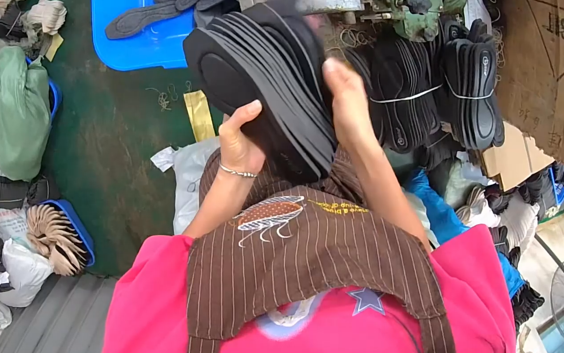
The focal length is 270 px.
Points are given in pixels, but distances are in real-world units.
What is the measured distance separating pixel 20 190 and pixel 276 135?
1.896m

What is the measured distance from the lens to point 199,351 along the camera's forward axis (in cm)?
16.7

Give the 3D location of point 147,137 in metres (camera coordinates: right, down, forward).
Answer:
(-0.720, -0.215, 1.332)

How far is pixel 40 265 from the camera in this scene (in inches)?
51.22

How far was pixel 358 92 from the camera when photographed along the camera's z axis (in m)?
0.318

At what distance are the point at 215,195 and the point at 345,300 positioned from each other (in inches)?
8.54

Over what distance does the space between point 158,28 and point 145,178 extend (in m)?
0.992

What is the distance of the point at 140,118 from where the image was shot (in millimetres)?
1297

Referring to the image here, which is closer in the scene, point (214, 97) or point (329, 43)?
point (214, 97)

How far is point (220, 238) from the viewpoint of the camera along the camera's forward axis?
0.878 feet

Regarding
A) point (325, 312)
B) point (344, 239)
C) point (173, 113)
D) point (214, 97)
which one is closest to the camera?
point (325, 312)

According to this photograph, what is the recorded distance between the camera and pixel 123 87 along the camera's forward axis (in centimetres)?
121.1

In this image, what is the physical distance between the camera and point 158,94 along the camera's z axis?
4.027ft

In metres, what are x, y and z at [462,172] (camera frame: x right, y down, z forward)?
(1.008, -0.023, 1.270)

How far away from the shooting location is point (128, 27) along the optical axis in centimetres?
61.1

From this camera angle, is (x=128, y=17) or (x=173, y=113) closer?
(x=128, y=17)

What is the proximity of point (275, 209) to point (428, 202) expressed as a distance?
116.7 centimetres

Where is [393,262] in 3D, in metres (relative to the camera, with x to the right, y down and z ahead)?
(0.103, 0.076, 0.222)

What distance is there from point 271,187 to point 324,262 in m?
0.212

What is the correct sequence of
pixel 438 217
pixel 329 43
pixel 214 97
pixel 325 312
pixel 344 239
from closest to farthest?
pixel 325 312, pixel 344 239, pixel 214 97, pixel 329 43, pixel 438 217

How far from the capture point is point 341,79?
327mm

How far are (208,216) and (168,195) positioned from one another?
1.284 m

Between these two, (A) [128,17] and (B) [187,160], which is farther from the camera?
(B) [187,160]
